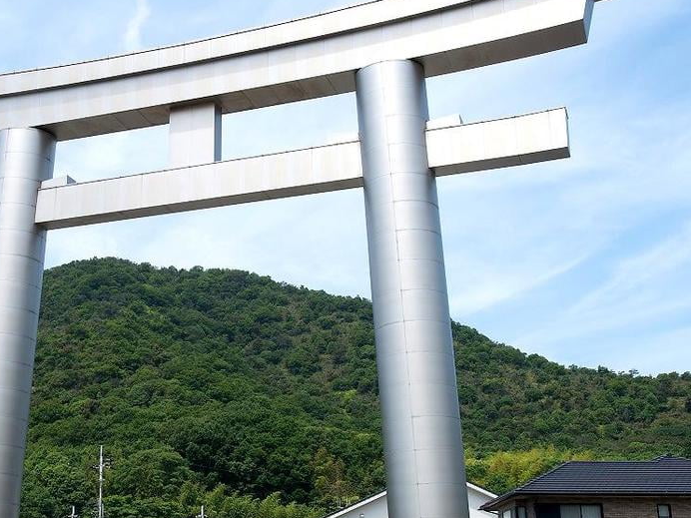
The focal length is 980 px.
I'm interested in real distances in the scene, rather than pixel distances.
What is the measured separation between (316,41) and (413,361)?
22.9 feet

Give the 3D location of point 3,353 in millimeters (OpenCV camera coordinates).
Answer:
(-7004, 1949, 19378)

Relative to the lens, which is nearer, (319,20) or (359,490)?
(319,20)

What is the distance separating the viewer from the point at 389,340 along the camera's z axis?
17249 millimetres

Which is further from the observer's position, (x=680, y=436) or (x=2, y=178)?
(x=680, y=436)

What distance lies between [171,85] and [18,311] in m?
5.77

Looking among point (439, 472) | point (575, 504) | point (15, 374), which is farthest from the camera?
point (575, 504)

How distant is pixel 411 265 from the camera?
57.6 feet

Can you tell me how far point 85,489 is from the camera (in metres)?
67.6

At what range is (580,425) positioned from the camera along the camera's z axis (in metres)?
76.1

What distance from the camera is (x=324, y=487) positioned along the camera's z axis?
72.7m

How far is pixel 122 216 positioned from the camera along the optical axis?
20509mm

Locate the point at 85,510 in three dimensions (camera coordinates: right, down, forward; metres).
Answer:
(-18.58, 18.05, 68.17)

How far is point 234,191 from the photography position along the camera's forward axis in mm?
19402

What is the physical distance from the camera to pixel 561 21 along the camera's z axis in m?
18.1

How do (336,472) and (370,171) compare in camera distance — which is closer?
(370,171)

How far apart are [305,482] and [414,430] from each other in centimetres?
6044

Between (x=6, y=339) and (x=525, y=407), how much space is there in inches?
2593

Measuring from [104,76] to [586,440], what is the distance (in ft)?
193

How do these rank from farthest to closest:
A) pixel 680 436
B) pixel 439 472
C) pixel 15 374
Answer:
pixel 680 436 → pixel 15 374 → pixel 439 472

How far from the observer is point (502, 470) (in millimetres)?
63292

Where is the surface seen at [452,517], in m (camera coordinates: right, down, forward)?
(1.75, 4.27, 16.38)

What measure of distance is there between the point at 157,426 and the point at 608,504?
54.6 m
